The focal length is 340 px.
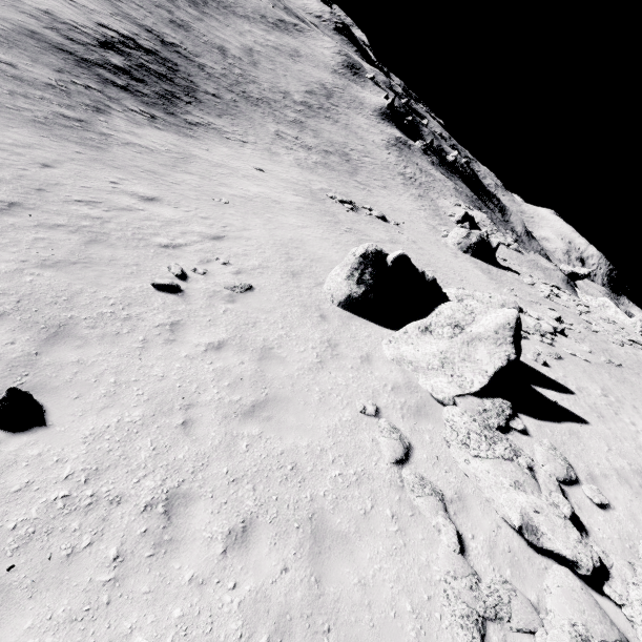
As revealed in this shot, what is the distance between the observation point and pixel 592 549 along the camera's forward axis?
613 centimetres

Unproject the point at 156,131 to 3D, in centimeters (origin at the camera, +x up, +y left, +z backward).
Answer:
(1197, 1044, -2117)

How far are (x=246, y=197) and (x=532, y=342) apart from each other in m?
16.5

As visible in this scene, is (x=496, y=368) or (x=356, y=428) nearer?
(x=356, y=428)

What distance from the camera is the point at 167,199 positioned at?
46.7 feet

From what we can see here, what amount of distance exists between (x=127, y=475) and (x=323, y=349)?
552cm

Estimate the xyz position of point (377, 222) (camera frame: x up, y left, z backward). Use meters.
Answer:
(8.29, -4.74, -28.16)

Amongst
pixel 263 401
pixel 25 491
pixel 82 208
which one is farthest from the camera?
pixel 82 208

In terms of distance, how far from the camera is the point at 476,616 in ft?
16.3

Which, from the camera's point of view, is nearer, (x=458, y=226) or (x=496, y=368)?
(x=496, y=368)

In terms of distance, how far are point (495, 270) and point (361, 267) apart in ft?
75.1

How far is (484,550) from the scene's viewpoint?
19.6 feet

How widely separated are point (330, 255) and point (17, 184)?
1129 centimetres

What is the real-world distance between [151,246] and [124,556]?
879 cm

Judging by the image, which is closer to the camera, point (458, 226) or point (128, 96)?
point (128, 96)

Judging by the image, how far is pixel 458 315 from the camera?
1066cm

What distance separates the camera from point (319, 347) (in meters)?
9.47

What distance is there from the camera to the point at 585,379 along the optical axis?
1334 centimetres

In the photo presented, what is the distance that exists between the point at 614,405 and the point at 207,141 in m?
29.5

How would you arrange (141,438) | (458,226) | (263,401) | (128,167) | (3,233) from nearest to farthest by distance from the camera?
(141,438), (263,401), (3,233), (128,167), (458,226)

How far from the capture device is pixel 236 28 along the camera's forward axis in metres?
74.7

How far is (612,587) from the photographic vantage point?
19.4 feet

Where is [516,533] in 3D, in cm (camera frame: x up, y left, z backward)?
(-404, -372, -644)
